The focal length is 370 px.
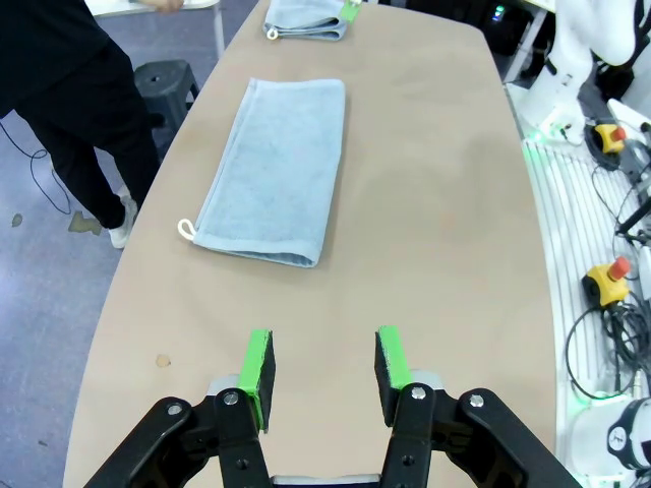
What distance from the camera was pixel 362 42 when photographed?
71.3 cm

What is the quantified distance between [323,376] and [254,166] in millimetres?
309

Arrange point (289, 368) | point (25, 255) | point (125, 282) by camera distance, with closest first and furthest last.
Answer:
point (289, 368) < point (125, 282) < point (25, 255)

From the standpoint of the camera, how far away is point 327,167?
530mm

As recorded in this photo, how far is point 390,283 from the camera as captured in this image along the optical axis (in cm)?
45.4

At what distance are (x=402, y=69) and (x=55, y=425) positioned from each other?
1.631 metres

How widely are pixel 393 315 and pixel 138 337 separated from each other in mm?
308

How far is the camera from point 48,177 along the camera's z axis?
61.47 inches

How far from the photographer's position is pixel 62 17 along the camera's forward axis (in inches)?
19.31

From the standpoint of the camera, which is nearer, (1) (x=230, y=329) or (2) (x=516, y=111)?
(1) (x=230, y=329)

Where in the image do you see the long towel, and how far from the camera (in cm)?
(274, 168), 52.2 cm

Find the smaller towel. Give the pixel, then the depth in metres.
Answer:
(305, 19), 0.708 metres

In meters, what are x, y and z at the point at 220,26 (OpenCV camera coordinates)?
(-0.381, -0.822, 1.142)

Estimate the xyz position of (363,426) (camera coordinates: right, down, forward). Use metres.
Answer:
(0.043, 0.192, 0.371)

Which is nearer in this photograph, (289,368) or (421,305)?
(289,368)

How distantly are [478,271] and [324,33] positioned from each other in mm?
594

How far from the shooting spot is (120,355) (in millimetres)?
382

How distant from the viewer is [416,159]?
55.6 centimetres

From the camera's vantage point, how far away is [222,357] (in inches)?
15.56
